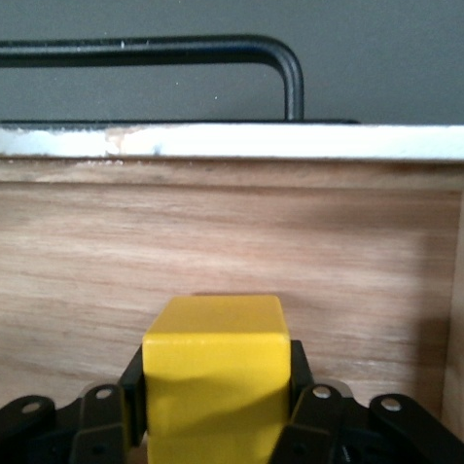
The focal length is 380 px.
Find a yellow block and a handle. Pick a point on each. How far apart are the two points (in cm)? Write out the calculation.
Yellow block: at (215, 351), depth ≈ 12.0 cm
Handle: at (200, 50), depth ≈ 13.5 cm
Difference in the image plane ≈ 10.4 cm
Depth difference = 13.5 − 12.0 = 1.5 cm
Total distance = √(difference in the image plane² + depth difference²) = √(10.4² + 1.5²) = 10.5 cm
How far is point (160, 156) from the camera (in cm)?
10.8
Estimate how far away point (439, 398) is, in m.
0.18
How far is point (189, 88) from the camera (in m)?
0.28
